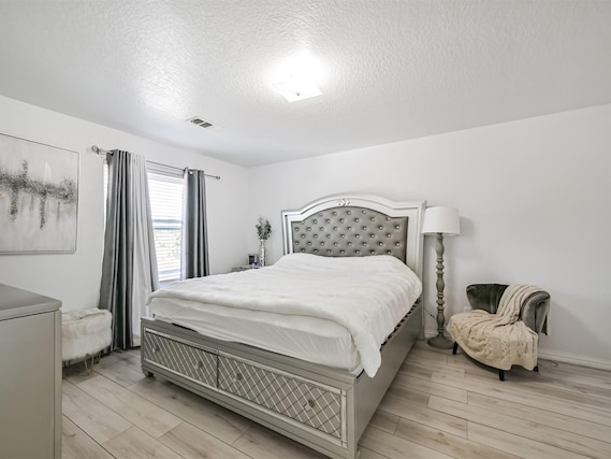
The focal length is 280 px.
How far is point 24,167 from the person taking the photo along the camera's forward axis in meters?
2.44

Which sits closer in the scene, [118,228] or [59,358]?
[59,358]

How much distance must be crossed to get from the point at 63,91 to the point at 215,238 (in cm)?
247

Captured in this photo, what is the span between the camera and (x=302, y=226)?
4.11 metres

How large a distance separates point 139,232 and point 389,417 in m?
3.08

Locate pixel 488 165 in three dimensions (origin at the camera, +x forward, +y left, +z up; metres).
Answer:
(3.06, -1.99, 0.71)

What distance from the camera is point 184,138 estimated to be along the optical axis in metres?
3.39

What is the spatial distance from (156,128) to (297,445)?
3.23m

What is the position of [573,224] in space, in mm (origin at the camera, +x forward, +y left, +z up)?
(2692, -2570, 52)

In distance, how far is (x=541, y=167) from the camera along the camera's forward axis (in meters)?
2.82

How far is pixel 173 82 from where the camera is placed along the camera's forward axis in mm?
2146

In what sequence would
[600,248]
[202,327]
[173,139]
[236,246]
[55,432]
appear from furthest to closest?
[236,246] > [173,139] > [600,248] > [202,327] > [55,432]

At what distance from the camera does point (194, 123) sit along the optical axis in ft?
9.62

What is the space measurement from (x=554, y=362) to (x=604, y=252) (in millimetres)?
1126

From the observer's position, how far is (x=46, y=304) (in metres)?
1.06

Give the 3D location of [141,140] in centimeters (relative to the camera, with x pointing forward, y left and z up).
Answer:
(336, 202, 109)

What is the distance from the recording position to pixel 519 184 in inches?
115

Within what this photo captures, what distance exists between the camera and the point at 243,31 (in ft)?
5.34

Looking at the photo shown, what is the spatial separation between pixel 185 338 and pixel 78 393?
961 millimetres

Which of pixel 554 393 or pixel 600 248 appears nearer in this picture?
pixel 554 393

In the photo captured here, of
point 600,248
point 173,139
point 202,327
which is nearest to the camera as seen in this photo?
point 202,327

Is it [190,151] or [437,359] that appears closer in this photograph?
[437,359]

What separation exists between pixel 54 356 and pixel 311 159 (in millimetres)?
3689
